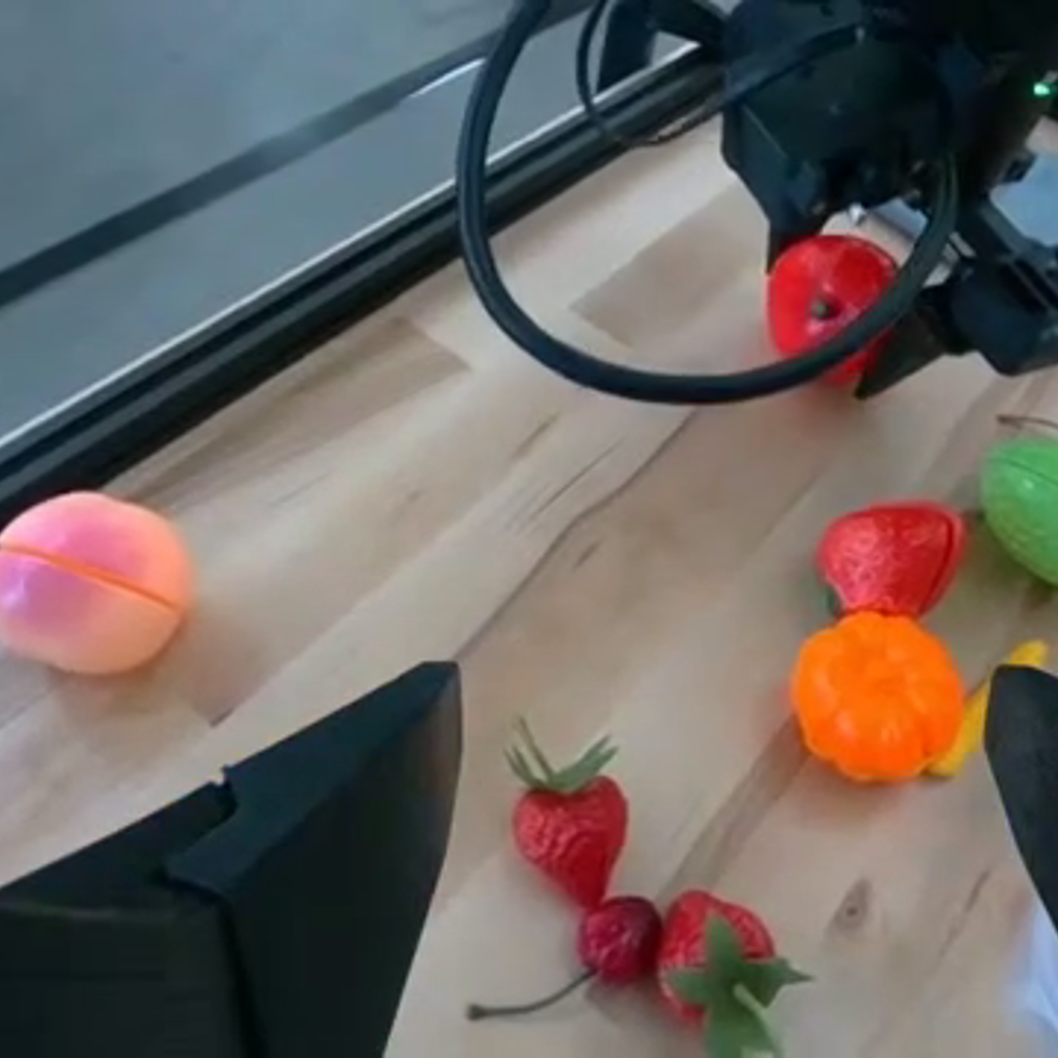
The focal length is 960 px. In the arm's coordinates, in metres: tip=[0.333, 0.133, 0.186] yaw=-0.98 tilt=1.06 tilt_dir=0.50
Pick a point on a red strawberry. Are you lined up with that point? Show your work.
Red strawberry: at (571, 806)
Going straight down, the gripper lands at: (568, 1054)
Offset right in the picture ≈ -0.006 m
Offset up in the picture ≈ 0.054 m
Picture right, in the arm's axes = (cos(yaw), sin(yaw)) = (cos(-0.98), sin(-0.98)) = (0.557, -0.830)
Picture up, in the arm's axes = (-sin(yaw), cos(yaw)) = (0.830, 0.557)
Move = offset right × picture right + offset up × picture up = -0.006 × (0.557, -0.830) + 0.054 × (0.830, 0.557) = (0.041, 0.035) m
Goal = tip + move = (0.333, 0.133) + (0.041, 0.035) = (0.374, 0.168) m
Distance to move = √(0.041² + 0.035²) = 0.054 m
Lined up (within 0.02 m)? 0.054 ≥ 0.02, so no
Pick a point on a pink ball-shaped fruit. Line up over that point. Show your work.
Pink ball-shaped fruit: at (83, 583)
Going straight down, the gripper lands at: (568, 1054)
Offset right in the picture ≈ -0.144 m
Offset up in the picture ≈ 0.100 m
Picture right, in the arm's axes = (cos(yaw), sin(yaw)) = (cos(-0.98), sin(-0.98)) = (0.557, -0.830)
Picture up, in the arm's axes = (-sin(yaw), cos(yaw)) = (0.830, 0.557)
Move = offset right × picture right + offset up × picture up = -0.144 × (0.557, -0.830) + 0.100 × (0.830, 0.557) = (0.003, 0.175) m
Goal = tip + move = (0.333, 0.133) + (0.003, 0.175) = (0.336, 0.308) m
Distance to move = √(0.003² + 0.175²) = 0.175 m
Lined up to begin with (within 0.02 m)? 0.175 ≥ 0.02, so no
